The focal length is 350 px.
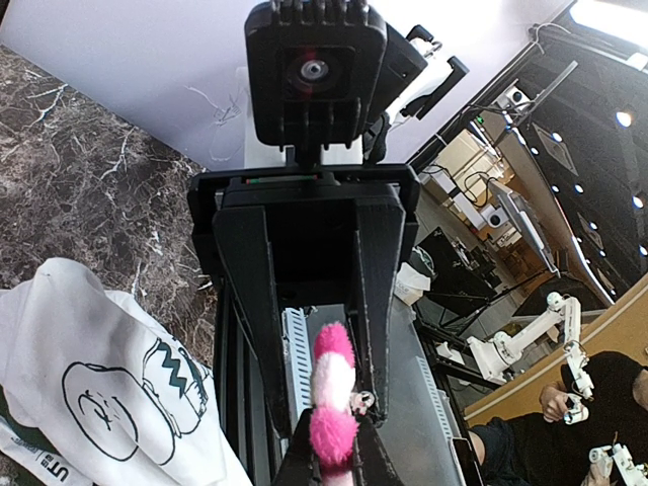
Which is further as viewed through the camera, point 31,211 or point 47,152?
point 47,152

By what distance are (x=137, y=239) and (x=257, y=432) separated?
11.43 inches

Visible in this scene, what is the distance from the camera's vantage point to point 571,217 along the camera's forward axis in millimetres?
4926

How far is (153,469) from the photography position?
184mm

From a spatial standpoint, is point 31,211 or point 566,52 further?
point 566,52

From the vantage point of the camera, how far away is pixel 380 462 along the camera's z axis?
0.066 meters

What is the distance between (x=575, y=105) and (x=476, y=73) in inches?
162.54

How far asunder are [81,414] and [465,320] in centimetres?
398.8

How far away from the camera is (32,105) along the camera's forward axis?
1.316 feet

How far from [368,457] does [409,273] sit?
0.837 meters

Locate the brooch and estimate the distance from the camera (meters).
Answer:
[332,390], 0.079 meters

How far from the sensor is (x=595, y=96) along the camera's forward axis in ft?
9.210

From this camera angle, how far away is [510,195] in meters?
0.537

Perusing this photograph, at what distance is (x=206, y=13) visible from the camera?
533mm

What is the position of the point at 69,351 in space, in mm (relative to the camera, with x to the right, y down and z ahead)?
(-136, 60, 148)

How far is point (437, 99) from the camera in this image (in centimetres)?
43.5

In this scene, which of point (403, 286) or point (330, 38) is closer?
point (330, 38)

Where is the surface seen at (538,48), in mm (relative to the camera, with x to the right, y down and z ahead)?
(506, -444, 607)
